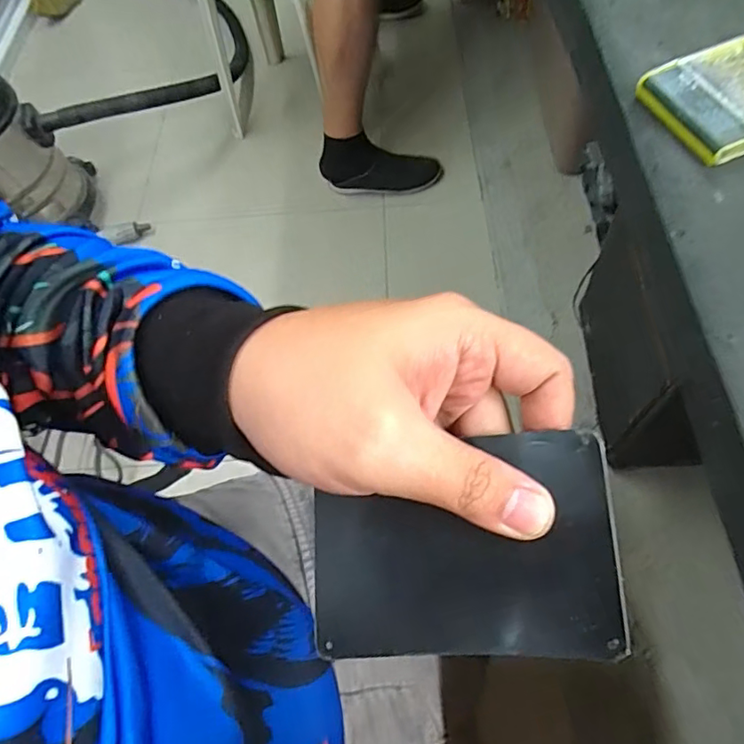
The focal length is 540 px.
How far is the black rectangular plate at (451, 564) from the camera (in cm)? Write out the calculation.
Opposite edges: (314, 546), (617, 546)
Physical span ≈ 10.0 cm
Apparent span = 617 - 314 = 303 px
Depth = focal length · physical span / apparent span = 540 · 10.0 / 303 = 17.8 cm
